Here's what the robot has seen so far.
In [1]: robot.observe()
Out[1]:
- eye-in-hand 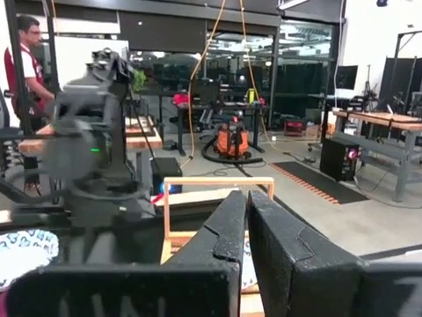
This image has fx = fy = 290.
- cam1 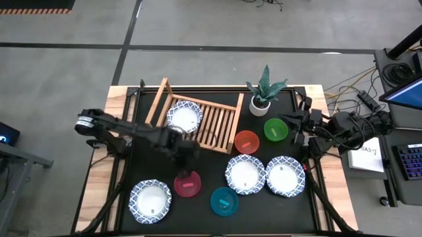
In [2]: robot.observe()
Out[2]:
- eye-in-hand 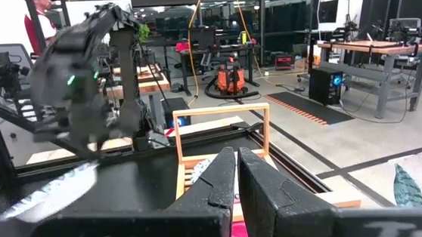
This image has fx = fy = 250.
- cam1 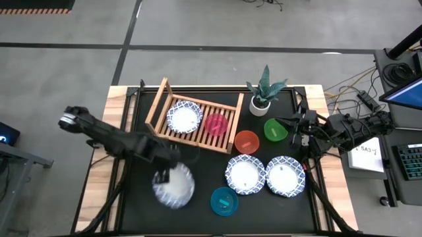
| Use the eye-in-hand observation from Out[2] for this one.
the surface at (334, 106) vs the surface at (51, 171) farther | the surface at (334, 106) |
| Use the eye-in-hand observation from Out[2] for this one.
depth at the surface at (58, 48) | 1.3 feet |
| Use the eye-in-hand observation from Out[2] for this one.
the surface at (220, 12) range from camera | 14.5 feet |
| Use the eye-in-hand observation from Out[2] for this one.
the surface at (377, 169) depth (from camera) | 6.3 feet |
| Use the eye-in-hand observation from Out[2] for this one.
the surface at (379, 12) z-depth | 13.0 feet |
